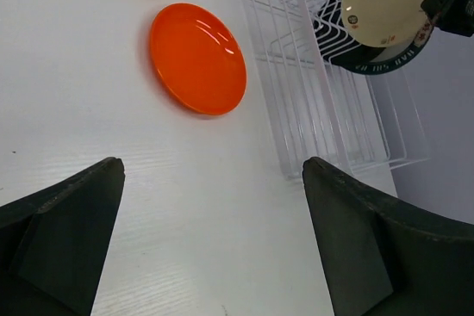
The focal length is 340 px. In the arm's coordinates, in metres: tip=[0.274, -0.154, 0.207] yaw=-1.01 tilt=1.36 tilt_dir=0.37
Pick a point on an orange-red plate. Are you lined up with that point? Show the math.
Orange-red plate: pixel (194, 51)
Going straight down, the gripper lands at: (70, 213)
Offset right in the picture ≈ 0.115 m
Offset up in the picture ≈ 0.213 m
Picture right, in the arm's axes = (cos(yaw), sin(yaw)) = (cos(-1.01), sin(-1.01)) = (0.532, -0.847)
Picture up, in the arm's axes = (-sin(yaw), cos(yaw)) = (0.847, 0.532)
Move = offset right × picture right + offset up × picture up = 0.115 × (0.532, -0.847) + 0.213 × (0.847, 0.532) = (0.242, 0.016) m
Goal = tip + move = (0.274, -0.154) + (0.242, 0.016) = (0.516, -0.138) m
Length of the move = √(0.242² + 0.016²) = 0.243 m
Lined up (within 0.02 m)? 0.243 ≥ 0.02, so no
